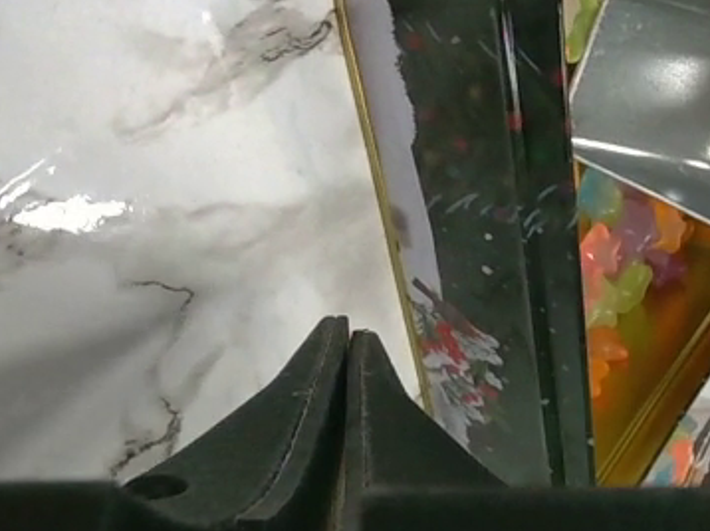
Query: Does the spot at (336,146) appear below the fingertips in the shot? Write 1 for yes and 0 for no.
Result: 0.
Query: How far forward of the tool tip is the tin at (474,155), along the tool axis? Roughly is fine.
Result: Approx. 4 centimeters.
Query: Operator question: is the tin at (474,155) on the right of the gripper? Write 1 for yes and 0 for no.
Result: 1
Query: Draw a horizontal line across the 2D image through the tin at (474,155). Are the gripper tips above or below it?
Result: Below.
